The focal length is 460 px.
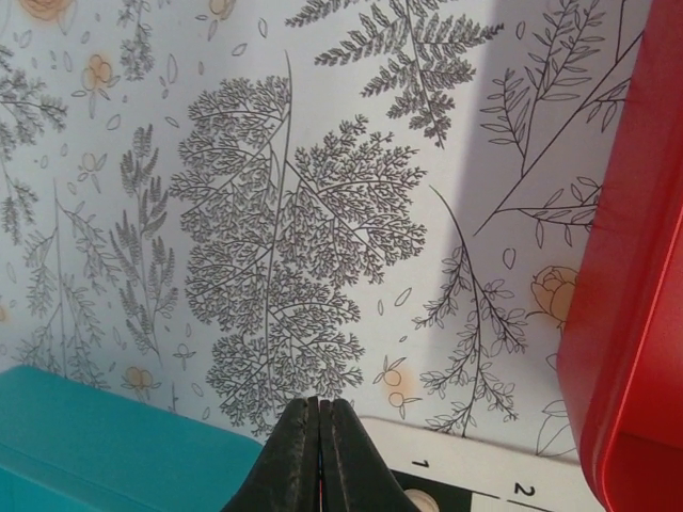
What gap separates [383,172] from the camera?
0.544 ft

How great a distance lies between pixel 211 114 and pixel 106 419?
0.150m

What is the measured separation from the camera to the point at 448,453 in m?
0.178

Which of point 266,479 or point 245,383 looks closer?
point 266,479

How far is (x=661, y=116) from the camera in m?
0.107

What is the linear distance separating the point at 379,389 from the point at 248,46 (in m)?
0.142

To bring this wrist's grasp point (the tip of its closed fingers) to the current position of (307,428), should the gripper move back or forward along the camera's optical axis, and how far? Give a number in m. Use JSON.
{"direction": "back", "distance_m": 0.018}

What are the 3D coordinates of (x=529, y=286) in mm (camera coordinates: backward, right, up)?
(-159, 63, -10)

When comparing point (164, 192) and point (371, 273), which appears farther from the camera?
point (164, 192)

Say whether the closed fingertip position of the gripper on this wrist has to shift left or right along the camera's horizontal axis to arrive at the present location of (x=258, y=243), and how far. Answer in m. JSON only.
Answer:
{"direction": "left", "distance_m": 0.029}

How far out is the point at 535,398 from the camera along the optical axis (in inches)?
6.52

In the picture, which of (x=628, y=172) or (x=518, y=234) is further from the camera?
(x=518, y=234)

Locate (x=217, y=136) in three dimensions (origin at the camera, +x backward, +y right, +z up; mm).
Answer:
(-183, -50, 49)

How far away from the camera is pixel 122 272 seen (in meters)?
0.213

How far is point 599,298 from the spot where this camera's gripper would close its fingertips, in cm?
8.0

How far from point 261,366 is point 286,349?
0.015 meters

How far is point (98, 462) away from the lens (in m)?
0.184

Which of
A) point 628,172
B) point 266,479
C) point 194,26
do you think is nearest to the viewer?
point 266,479

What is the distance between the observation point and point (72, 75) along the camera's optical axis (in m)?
0.200

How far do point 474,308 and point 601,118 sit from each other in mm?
71

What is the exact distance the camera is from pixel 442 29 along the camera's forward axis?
0.151 meters

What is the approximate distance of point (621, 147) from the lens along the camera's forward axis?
134mm

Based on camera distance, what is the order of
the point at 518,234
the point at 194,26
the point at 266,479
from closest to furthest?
the point at 266,479 < the point at 518,234 < the point at 194,26

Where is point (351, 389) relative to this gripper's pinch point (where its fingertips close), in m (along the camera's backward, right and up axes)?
(-0.092, 0.009, -0.020)

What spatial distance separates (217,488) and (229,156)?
13.2cm

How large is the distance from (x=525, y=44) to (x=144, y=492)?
0.675 feet

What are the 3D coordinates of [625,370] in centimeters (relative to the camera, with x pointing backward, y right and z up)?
(-9.9, 5.9, -2.4)
